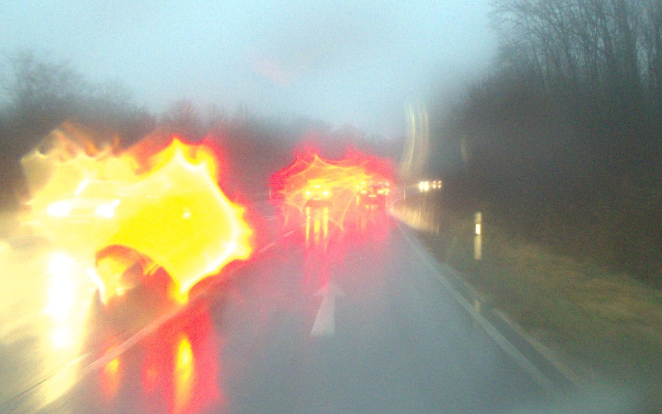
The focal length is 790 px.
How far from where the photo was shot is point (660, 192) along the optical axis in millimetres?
17450

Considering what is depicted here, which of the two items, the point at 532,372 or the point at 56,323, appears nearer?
the point at 532,372

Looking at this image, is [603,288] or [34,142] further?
[34,142]

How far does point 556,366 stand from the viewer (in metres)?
7.10

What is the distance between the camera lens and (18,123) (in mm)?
44060

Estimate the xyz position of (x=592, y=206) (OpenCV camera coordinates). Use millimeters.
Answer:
(7716, -31, 23066)

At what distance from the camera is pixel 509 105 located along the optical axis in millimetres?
44110

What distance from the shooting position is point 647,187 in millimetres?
18997

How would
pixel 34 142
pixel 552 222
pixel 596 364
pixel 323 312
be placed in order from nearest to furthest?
pixel 596 364
pixel 323 312
pixel 552 222
pixel 34 142

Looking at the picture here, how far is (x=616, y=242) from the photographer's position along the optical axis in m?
20.2

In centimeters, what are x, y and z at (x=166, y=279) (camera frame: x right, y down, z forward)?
(-233, 98, 1139)

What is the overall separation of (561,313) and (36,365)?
585 centimetres

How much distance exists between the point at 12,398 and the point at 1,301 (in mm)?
5150

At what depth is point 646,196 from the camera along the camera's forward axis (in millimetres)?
18994

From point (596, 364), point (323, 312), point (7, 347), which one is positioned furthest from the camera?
point (323, 312)

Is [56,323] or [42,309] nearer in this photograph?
[56,323]

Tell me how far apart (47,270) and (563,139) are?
19224 mm

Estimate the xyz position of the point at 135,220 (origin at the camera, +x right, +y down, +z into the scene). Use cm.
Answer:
(-276, 18, 1137)

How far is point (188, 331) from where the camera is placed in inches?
447

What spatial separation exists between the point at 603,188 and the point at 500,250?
702 centimetres

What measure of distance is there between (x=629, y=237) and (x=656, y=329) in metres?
12.3

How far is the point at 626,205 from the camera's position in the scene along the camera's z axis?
70.1ft

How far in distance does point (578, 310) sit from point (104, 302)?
6.39 m
